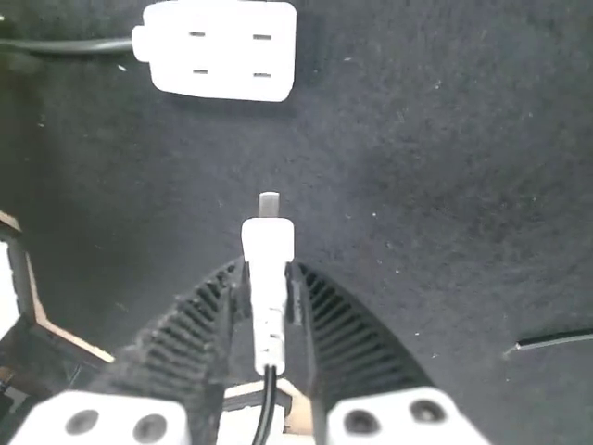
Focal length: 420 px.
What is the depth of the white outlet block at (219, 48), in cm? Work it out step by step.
Physical span ~ 5.6 cm
Endpoints: (133, 45), (295, 52)
Span in the image = sqrt((295 - 133)**2 + (52 - 45)**2) = 162 px
Depth = focal length * physical span / span in the image = 420 * 5.6 / 162 = 14.5 cm
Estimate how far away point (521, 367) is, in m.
0.222
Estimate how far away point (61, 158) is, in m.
0.178
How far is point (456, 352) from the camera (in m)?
0.220
